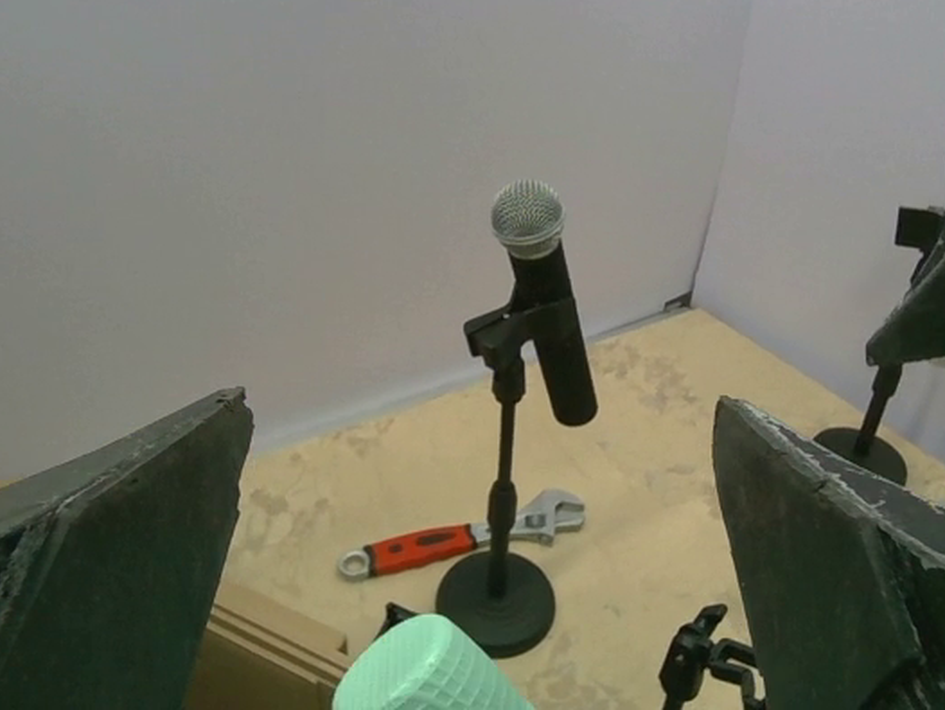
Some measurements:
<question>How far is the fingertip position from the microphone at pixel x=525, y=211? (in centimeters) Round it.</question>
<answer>38 centimeters from the fingertips.</answer>
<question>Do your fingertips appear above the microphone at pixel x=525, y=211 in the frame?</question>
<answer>No.</answer>
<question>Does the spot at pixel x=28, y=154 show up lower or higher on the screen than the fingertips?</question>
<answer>In the image, the spot at pixel x=28, y=154 appears higher than the fingertips.</answer>
